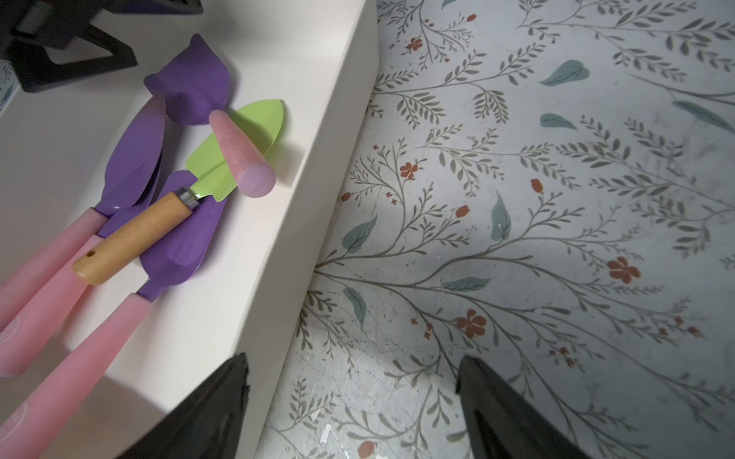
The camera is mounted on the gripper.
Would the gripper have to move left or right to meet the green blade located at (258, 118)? Left
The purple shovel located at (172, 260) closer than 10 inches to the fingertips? Yes
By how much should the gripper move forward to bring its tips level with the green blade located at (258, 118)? 17.4 centimetres
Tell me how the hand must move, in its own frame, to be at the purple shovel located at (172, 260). 14.4 centimetres left, 2.4 centimetres down and 10.3 centimetres forward
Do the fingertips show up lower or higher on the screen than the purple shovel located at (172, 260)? Lower
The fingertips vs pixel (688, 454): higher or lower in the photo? Higher
